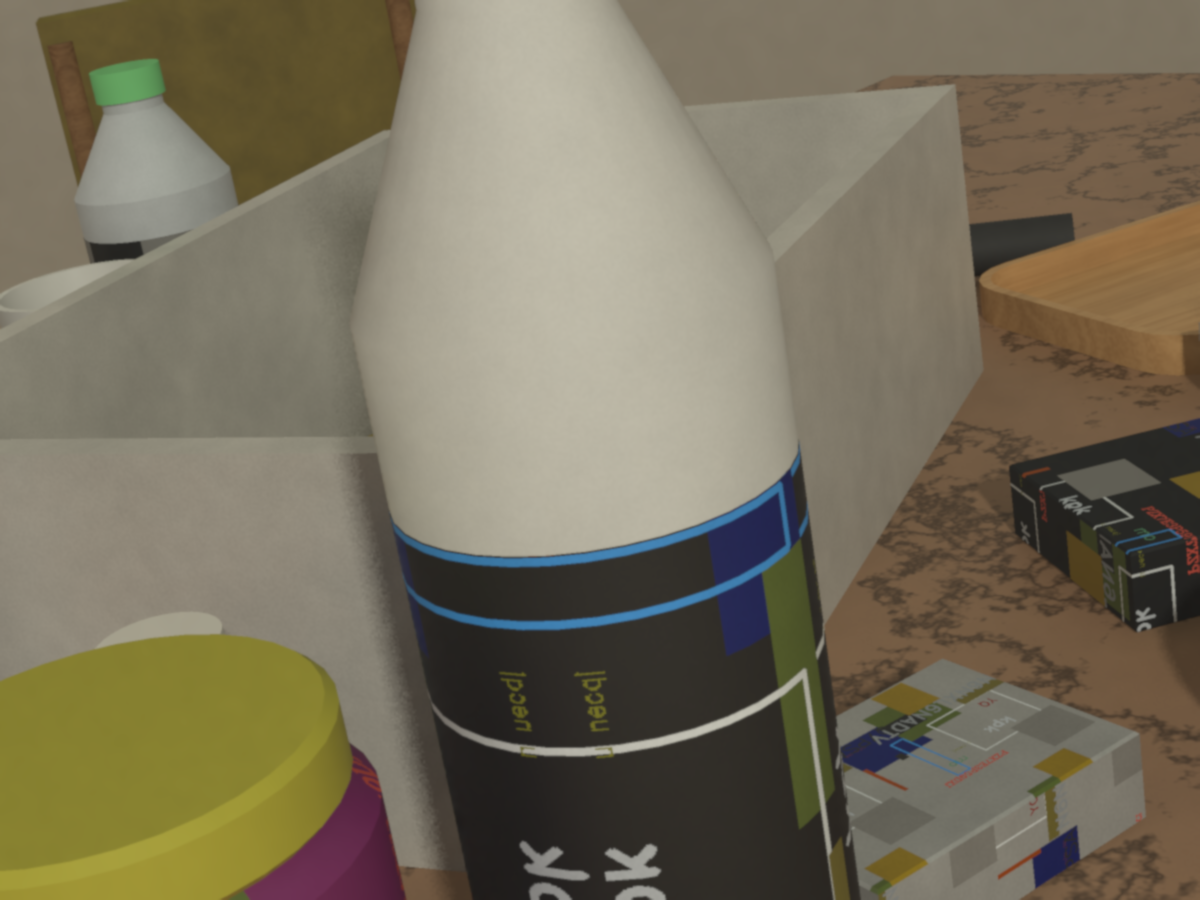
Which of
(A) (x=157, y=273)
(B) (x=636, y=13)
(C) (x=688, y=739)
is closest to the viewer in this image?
(C) (x=688, y=739)

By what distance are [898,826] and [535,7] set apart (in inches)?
9.07

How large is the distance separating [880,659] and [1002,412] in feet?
0.672

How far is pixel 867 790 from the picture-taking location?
0.482 m

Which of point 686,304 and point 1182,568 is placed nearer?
point 686,304

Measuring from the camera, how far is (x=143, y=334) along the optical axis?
71.2 cm

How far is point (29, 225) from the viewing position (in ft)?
11.625

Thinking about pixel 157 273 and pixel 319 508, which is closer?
pixel 319 508

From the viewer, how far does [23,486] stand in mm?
532

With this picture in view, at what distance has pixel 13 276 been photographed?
11.688 feet

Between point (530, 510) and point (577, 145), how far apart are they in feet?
0.197

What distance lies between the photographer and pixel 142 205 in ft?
2.749

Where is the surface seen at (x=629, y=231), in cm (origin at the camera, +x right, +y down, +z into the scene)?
(0.5, -3.5, 31.9)

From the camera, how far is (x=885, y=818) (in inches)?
18.46

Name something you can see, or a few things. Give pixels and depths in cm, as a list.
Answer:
- box [980, 787]: 47.5 cm

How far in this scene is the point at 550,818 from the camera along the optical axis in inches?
13.80

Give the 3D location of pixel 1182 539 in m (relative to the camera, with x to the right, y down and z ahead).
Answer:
(0.171, 0.026, 0.582)

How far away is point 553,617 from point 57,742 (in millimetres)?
84
